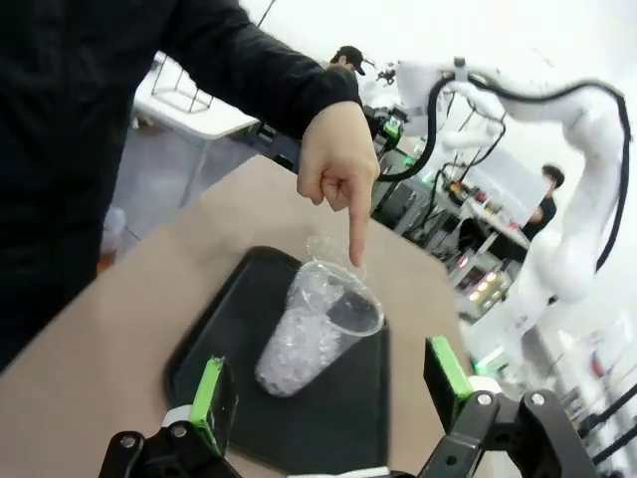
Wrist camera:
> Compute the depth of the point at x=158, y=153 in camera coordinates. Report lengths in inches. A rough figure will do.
97 in
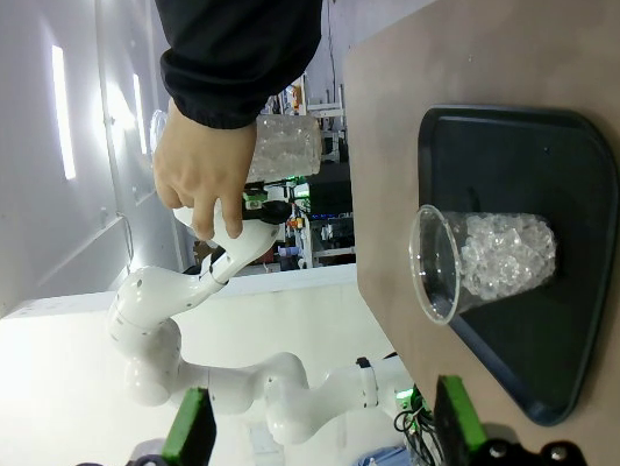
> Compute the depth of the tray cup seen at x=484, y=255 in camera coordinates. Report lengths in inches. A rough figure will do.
11 in
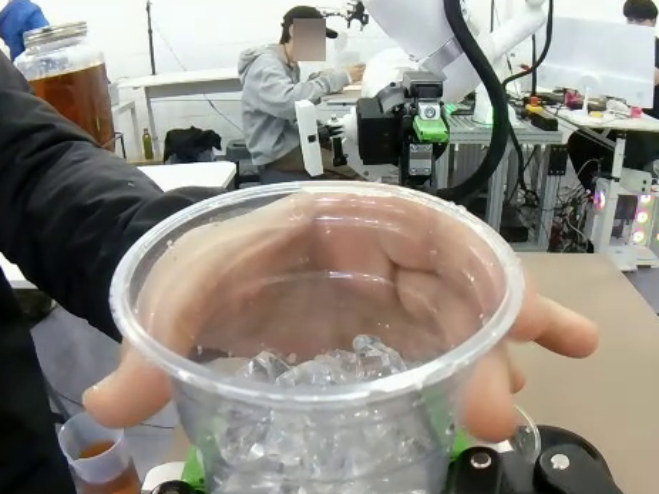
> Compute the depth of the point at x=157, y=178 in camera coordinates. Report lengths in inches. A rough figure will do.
44 in
